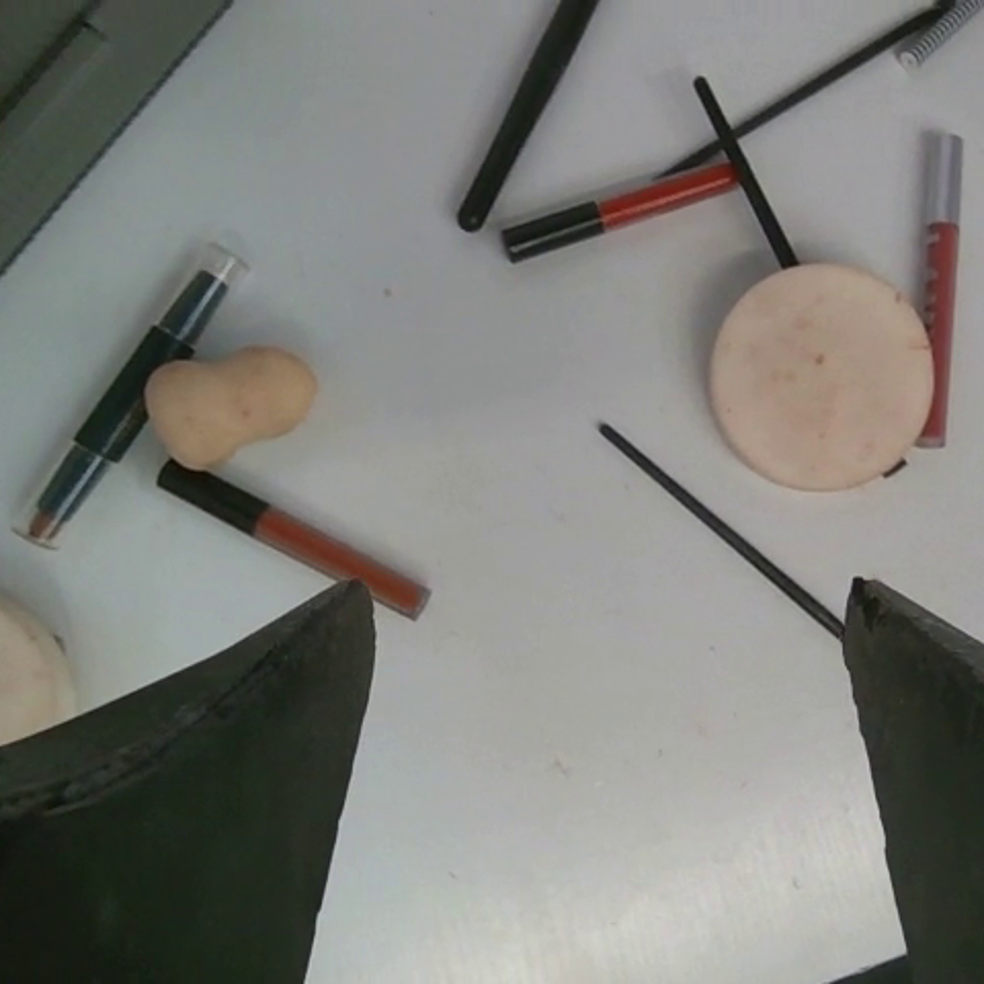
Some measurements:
Question: Suppose someone exchanges the positions of the red lip tube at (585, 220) and the round tan compact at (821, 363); where would the red lip tube sit relative to the round tan compact in the photo, right or left?
Answer: right

Question: A gripper sweeps horizontally across the image from the left edge to the right edge. Which does it pass first, the red lip tube or the round tan compact?
Answer: the red lip tube

